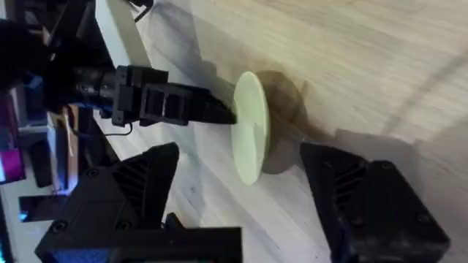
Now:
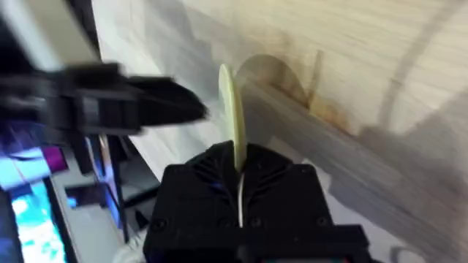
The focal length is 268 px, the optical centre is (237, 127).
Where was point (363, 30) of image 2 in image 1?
[336, 69]
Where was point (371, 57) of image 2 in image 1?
[341, 88]
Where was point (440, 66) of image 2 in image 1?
[383, 98]
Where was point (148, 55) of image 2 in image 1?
hidden
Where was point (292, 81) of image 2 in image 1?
[283, 101]
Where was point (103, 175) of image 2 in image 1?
[64, 188]
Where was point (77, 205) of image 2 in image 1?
[28, 218]
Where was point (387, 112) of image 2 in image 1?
[349, 127]
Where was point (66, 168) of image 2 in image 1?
[24, 176]
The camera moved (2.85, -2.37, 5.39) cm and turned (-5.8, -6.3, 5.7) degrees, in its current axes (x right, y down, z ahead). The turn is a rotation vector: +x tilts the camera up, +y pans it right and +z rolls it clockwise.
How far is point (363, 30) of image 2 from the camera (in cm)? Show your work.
Same point in image 1: (336, 69)
Lens distortion: small
With the camera's turn undone = (336, 69) rotated by (5.8, 6.3, -5.7) degrees = (366, 24)
Parallax in y = 24 - 30 = -6 px, too small to triangulate
Depth: about 15.6 cm
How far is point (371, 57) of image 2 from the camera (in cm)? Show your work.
Same point in image 1: (341, 88)
Lens distortion: small
With the camera's turn undone = (341, 88) rotated by (5.8, 6.3, -5.7) degrees = (373, 45)
Parallax in y = 45 - 57 = -12 px
Pixels from centre = 45 - 127 = -82 px
Depth = (focal length * move down - pixels from centre * move ahead) / parallax = (268 * (-2.37) - (-82) * 5.39) / (-12) = (-635.16 - (-441.98)) / (-12) = -193.18 / (-12) = 16.1 cm
